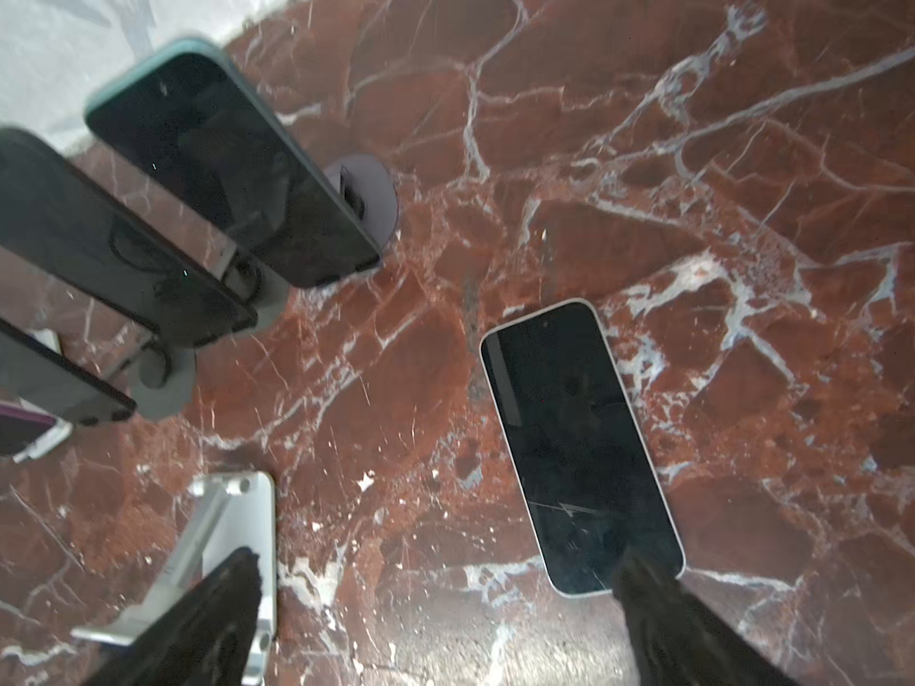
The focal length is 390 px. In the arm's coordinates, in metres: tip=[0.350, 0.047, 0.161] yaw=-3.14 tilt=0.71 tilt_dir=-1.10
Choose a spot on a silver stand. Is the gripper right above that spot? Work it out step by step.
Silver stand: pixel (232, 520)
Going straight down, the gripper lands at: (518, 474)
Gap right in the image ≈ -0.215 m
Gap up in the image ≈ -0.041 m
Image right, in the arm's axes = (cos(yaw), sin(yaw)) = (cos(-3.14), sin(-3.14)) = (-1.000, -0.002)
Image up, in the arm's axes = (-sin(yaw), cos(yaw)) = (0.002, -1.000)
Move = gap right * image right + gap up * image up = -0.215 * (-1.000, -0.002) + (-0.041) * (0.002, -1.000) = (0.215, 0.041) m
New position = tip + move = (0.350, 0.047) + (0.215, 0.041) = (0.565, 0.088) m
Distance to move = sqrt(0.215^2 + 0.041^2) = 0.219 m
Lined up (within 0.02 m)? 0.219 >= 0.02, so no
